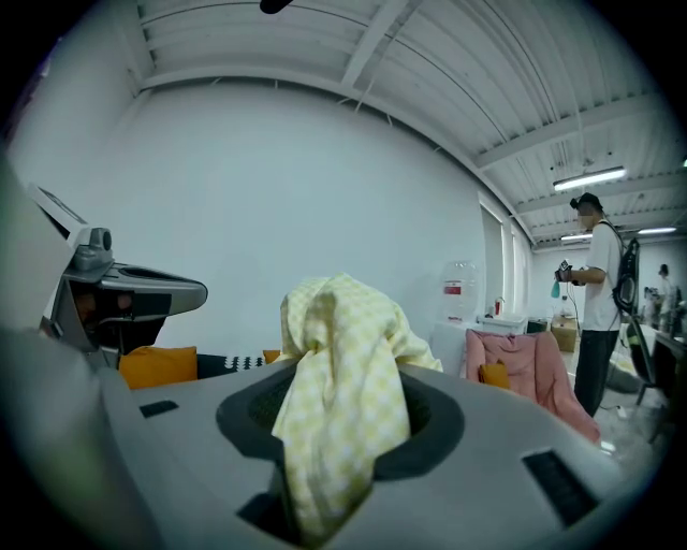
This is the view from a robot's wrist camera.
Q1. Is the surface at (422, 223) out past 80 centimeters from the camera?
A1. Yes.

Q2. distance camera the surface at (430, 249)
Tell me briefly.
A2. 126 centimeters, roughly.

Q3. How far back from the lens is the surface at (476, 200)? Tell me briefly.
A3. 167 centimeters.

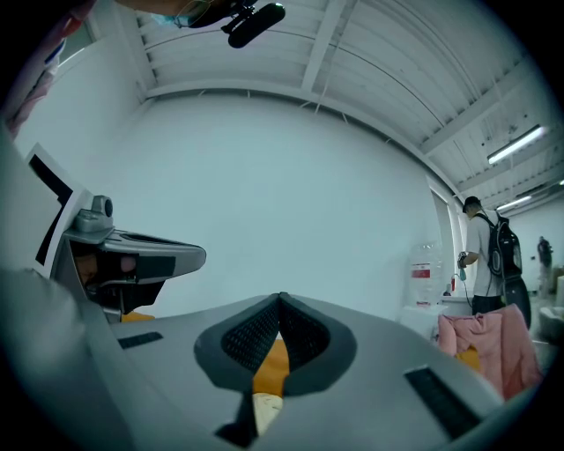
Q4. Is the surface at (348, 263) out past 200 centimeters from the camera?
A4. No.

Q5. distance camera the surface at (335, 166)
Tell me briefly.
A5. 95 centimeters, roughly.

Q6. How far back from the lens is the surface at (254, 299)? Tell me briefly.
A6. 62 centimeters.

